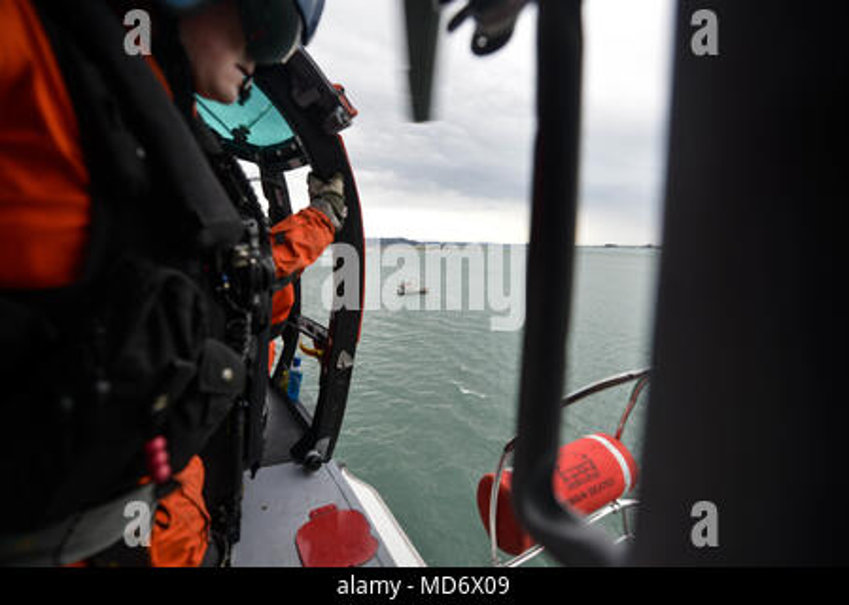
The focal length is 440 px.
The camera sees the orange rescue device at pixel x=571, y=481 at a depth of 1.7 metres.
